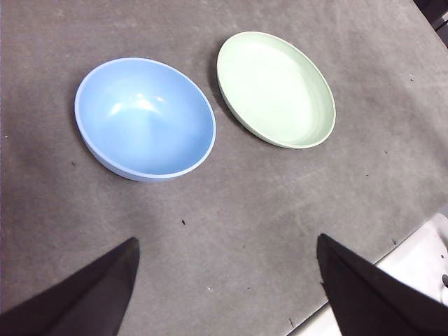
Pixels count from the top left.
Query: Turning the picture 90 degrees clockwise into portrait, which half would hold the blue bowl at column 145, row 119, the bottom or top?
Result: top
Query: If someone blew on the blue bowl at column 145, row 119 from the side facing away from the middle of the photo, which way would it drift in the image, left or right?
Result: right
